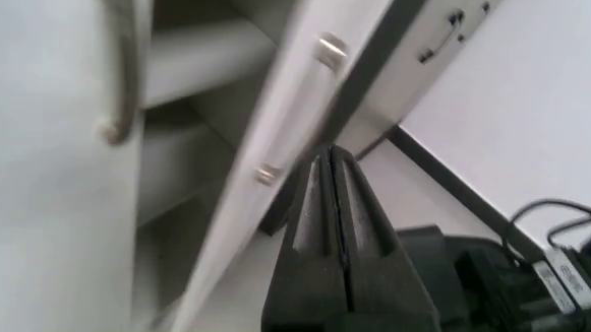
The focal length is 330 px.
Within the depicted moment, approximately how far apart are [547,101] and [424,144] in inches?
12.89

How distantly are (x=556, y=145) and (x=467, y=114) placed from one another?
0.749ft

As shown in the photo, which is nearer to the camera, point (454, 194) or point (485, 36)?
point (485, 36)

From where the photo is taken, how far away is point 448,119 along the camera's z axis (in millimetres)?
940

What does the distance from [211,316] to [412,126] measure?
0.76 m

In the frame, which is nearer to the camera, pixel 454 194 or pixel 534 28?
pixel 534 28

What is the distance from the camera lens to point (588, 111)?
75.9cm

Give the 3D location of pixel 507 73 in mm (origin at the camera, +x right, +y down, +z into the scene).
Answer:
(525, -230, 808)

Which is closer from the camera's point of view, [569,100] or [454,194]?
[569,100]

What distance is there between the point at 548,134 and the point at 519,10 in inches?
12.55

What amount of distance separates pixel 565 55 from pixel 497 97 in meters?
0.16

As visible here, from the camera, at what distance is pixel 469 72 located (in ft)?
2.79

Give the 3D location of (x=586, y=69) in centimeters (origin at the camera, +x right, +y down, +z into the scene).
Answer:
(65.4, -21.7, 72.6)

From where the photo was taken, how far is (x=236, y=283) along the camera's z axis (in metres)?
0.69

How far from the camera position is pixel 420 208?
0.96 metres

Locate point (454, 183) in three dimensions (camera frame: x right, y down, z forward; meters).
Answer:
(0.493, 0.054, 1.018)

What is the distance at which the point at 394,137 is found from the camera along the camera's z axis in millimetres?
1047

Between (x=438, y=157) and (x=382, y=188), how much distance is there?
0.735ft

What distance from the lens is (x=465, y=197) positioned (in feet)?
3.35

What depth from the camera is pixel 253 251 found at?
0.74 m

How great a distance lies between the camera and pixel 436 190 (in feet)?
3.40
